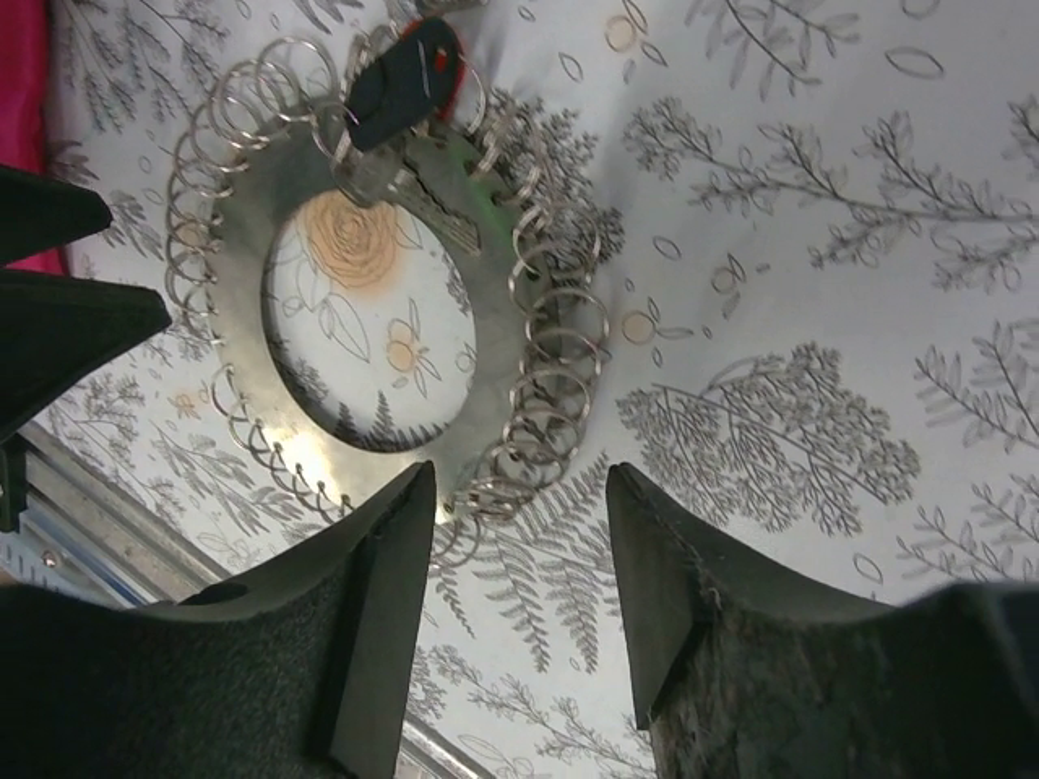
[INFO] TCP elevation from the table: 44 millimeters.
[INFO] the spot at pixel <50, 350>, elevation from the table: 71 millimeters.
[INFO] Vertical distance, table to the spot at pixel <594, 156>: 0 millimeters.
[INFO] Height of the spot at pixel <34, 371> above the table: 74 millimeters.
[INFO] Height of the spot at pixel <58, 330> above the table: 69 millimeters.
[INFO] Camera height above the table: 165 millimeters.
